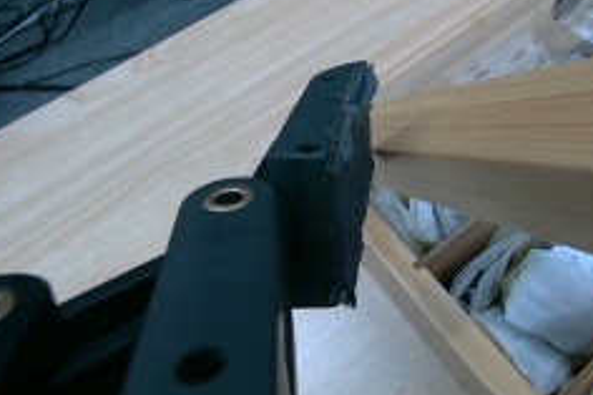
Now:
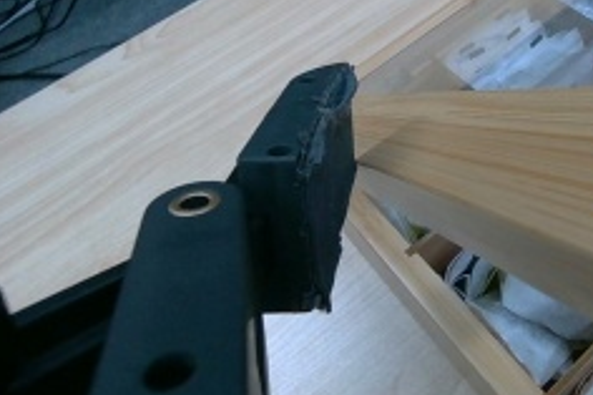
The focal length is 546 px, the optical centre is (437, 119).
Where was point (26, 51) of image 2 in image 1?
[28, 62]
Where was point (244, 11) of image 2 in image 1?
[253, 28]
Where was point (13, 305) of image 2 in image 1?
hidden
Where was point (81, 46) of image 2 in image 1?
[83, 58]
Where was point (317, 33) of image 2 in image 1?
[325, 52]
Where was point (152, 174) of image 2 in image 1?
[159, 187]
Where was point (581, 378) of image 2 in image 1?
[582, 392]
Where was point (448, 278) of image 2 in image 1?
[453, 291]
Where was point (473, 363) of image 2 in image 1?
[478, 374]
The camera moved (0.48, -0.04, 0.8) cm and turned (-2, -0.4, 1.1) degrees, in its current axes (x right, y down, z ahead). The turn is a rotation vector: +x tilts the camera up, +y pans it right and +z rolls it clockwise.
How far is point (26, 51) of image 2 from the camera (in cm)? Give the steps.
In image 1: (28, 62)
Lens distortion: small
With the camera's turn undone = (28, 62) rotated by (2, 0.4, -1.1) degrees = (31, 51)
Parallax in x = 31 - 26 = 5 px, too small to triangulate
Estimated depth ≈ 146.0 cm
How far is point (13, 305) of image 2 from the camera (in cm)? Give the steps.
In image 1: hidden, so can't triangulate
Estimated depth ≈ 29.6 cm
